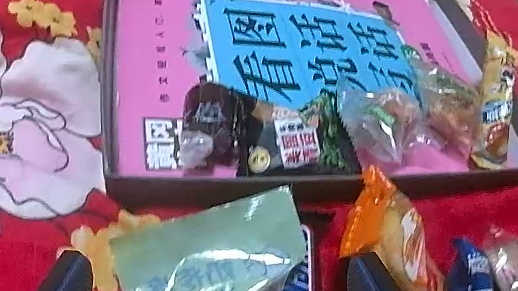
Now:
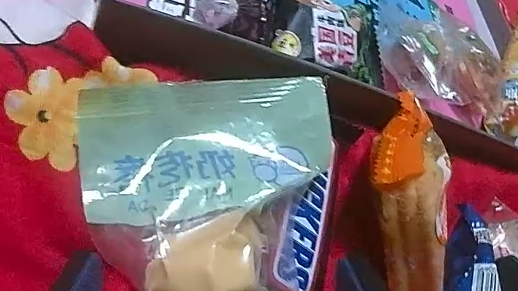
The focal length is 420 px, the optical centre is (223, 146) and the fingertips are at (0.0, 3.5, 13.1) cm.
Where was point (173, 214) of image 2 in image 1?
out of view
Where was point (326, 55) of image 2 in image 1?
[293, 158]
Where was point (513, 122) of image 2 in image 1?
[498, 143]
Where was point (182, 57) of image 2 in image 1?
[177, 199]
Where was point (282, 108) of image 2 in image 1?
[261, 218]
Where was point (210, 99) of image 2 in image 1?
[205, 224]
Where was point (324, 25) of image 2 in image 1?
[286, 133]
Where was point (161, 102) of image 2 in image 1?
[170, 235]
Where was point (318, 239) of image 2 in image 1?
out of view
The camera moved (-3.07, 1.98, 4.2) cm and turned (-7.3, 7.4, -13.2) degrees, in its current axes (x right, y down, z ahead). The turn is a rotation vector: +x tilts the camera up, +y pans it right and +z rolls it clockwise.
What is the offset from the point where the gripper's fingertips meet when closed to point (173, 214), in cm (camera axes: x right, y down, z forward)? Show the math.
Match in image 1: out of view, so can't triangulate
Depth by eye ~ 11.2 cm
Right of the camera = (x - centre x) * depth / focal length = (173 - 223) * 11.2 / 420 = -1.3 cm
Down from the camera = (y - centre y) * depth / focal length = (214 - 146) * 11.2 / 420 = 1.8 cm
Offset = (right, down, depth) - fingertips = (-1.3, 1.8, 11.2) - (0.0, 3.5, 13.1) = (-1.3, -1.7, -1.9) cm
Would closing now pinch that exact spot? no
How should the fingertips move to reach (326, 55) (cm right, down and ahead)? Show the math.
Match in image 1: (293, 158)
Lens distortion: small
With the camera's turn undone = (293, 158) rotated by (7.3, -7.4, 13.2) degrees = (240, 114)
Disparity in x = 240 - 326 = -86 px
Pixels from centre = 240 - 223 = 17 px
Depth = (focal length * move right - pixels from centre * move ahead) / disparity = (420 * (-3.07) - 17 * 4.2) / (-86) = (-1289.4 - 71.4) / (-86) = -1360.8 / (-86) = 15.8 cm
Right of the camera ~ 4.0 cm
Down from the camera ~ -3.6 cm
Offset = (right, down, depth) - fingertips = (4.0, -3.6, 15.8) - (0.0, 3.5, 13.1) = (4.0, -7.1, 2.7) cm
Would closing now pinch that exact spot? no
